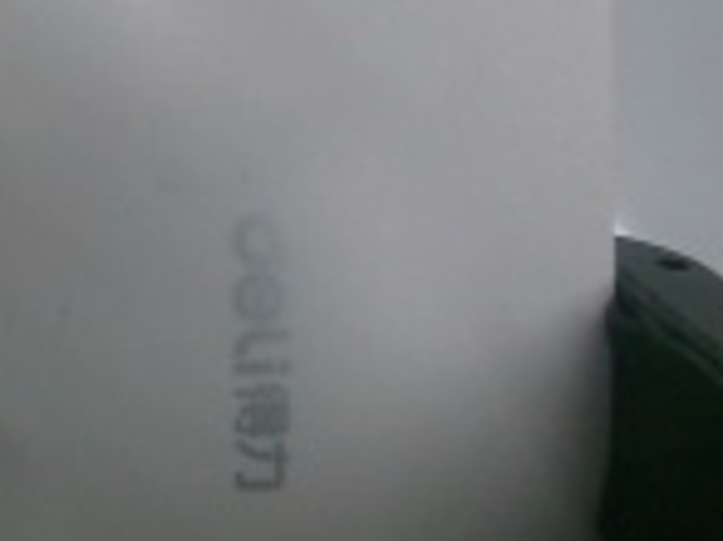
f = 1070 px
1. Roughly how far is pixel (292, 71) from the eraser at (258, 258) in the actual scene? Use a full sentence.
The eraser at (258, 258) lies at a distance from pixel (292, 71) of about 1.5 cm.
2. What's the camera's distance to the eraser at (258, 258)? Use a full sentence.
Seen from the camera, the eraser at (258, 258) lies at a depth of 8.7 cm.
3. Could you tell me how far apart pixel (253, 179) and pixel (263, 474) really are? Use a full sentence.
In the real scene, pixel (253, 179) and pixel (263, 474) are separated by 2.4 cm, point to point.
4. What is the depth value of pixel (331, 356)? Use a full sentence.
Relative to the camera, pixel (331, 356) sits at a depth of 8.9 cm.
